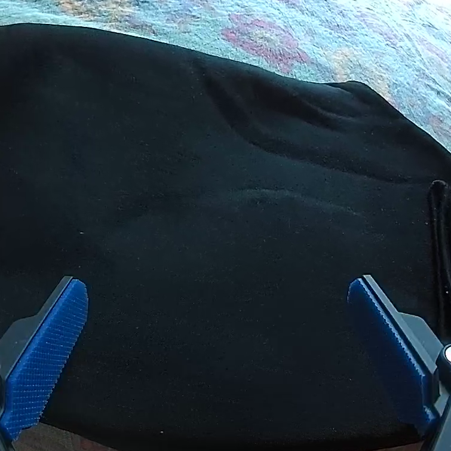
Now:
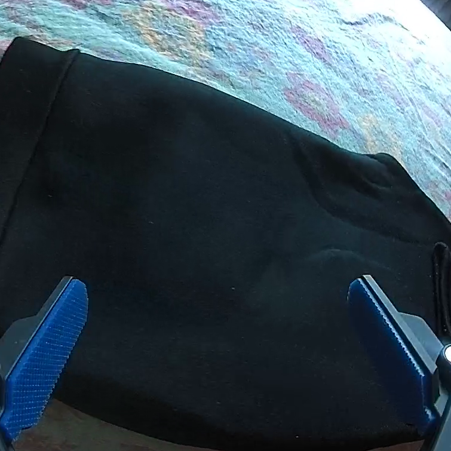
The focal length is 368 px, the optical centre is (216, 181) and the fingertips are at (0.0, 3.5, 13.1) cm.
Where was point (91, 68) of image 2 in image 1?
out of view
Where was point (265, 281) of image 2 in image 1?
[137, 226]
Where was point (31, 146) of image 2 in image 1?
out of view
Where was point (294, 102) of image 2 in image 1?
[235, 40]
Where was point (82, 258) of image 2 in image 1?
out of view
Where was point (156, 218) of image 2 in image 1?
[17, 169]
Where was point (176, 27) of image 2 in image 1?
out of view
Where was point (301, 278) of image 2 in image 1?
[200, 223]
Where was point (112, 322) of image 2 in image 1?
out of view
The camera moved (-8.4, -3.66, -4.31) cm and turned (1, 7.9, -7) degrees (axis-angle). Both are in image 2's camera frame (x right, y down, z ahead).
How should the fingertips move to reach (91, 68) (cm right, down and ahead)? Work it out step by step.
Same point in image 1: out of view, so can't triangulate
Estimated depth ≈ 19.4 cm
Right of the camera ≈ -7.1 cm
Down from the camera ≈ -6.5 cm
From the fingertips = (right, down, depth) - fingertips = (-7.1, -6.5, 19.4) - (0.0, 3.5, 13.1) = (-7.1, -10.0, 6.3) cm
If I closed now, would that point be between the fingertips? no
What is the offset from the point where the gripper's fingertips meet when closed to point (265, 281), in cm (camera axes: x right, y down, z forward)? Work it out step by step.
Same point in image 1: (137, 226)
Lens distortion: small
Without the rotation = (137, 226) rotated by (-1, -7.9, 7) degrees = (76, 221)
Shift in x = 76 - 265 = -189 px
Pixels from centre = 76 - 216 = -140 px
Depth = (focal length · move right - pixels from centre · move ahead) / shift = (368 · (-8.4) - (-140) · (-4.31)) / (-189) = (-3091.2 - 603.4) / (-189) = -3694.6 / (-189) = 19.5 cm
Right of the camera = (x - centre x) · depth / focal length = (265 - 216) · 19.5 / 368 = 2.6 cm
Down from the camera = (y - centre y) · depth / focal length = (281 - 181) · 19.5 / 368 = 5.3 cm
From the fingertips = (right, down, depth) - fingertips = (2.6, 5.3, 19.5) - (0.0, 3.5, 13.1) = (2.6, 1.8, 6.4) cm
If I closed now, would that point be between the fingertips? no
